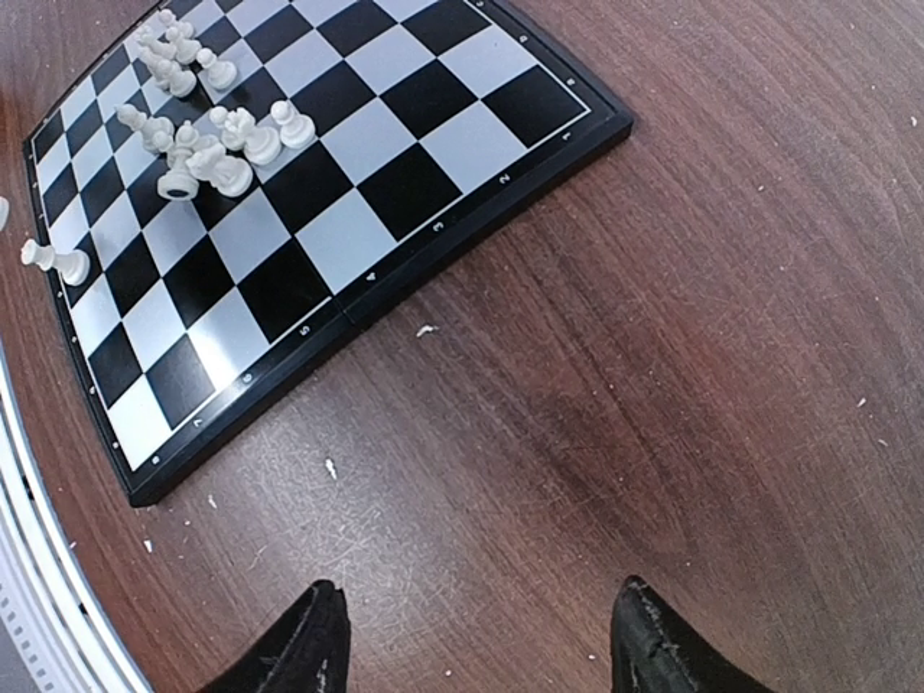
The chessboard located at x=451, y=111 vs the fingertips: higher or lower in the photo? higher
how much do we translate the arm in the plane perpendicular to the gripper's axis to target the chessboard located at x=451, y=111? 0.010m to the left and 0.099m up
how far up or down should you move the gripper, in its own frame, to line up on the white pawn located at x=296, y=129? 0.096m up
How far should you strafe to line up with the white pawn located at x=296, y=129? 0.076m to the left
